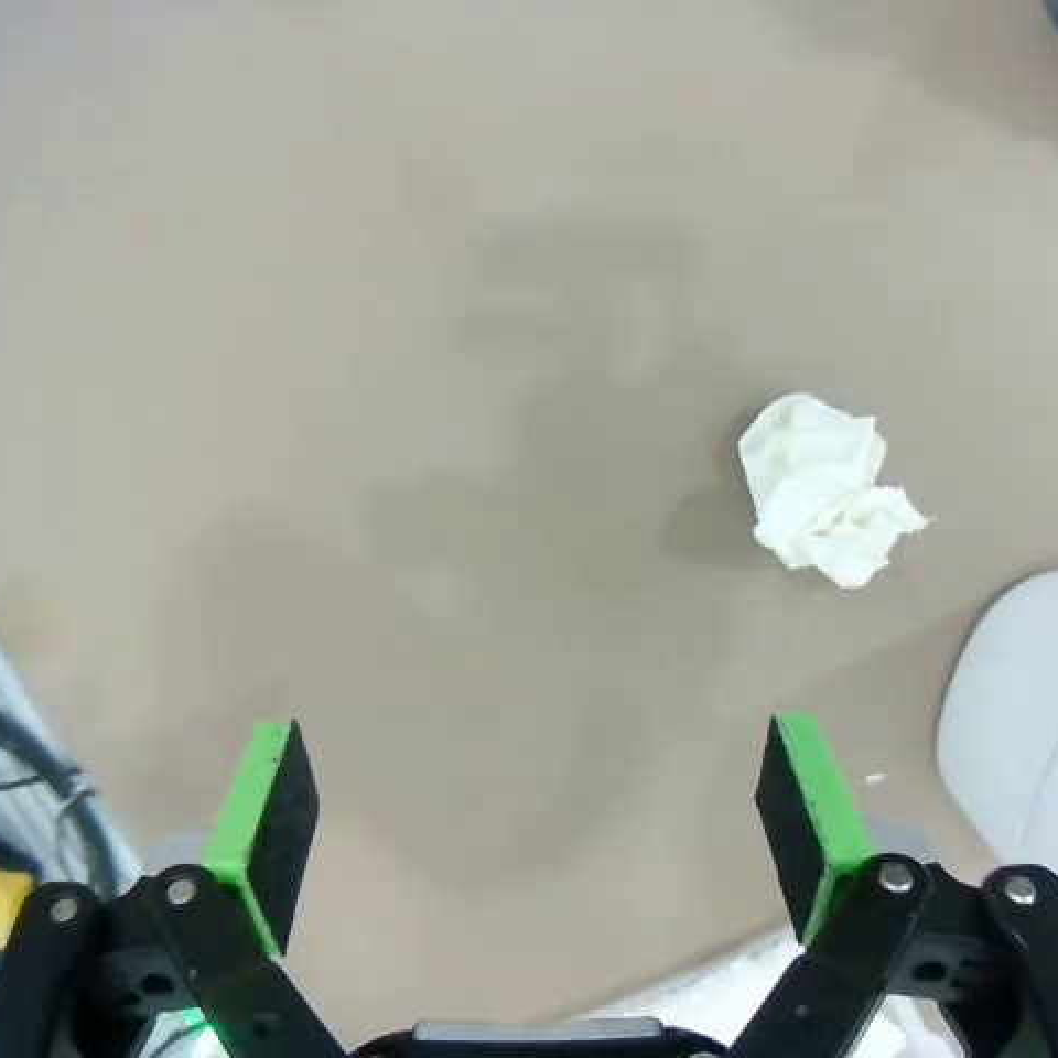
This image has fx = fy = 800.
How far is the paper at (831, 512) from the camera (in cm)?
31.8
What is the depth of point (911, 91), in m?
0.284
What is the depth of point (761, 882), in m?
0.371
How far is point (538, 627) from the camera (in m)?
0.334
